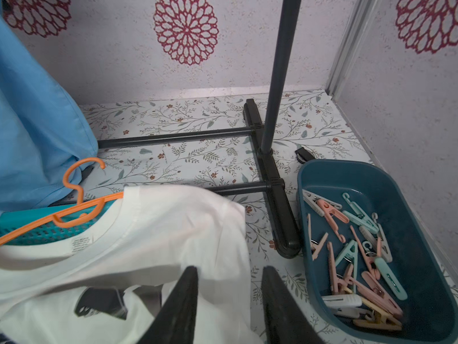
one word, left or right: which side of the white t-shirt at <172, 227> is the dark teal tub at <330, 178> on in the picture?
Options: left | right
right
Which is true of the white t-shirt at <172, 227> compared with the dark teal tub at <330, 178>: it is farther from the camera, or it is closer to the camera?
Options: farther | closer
closer
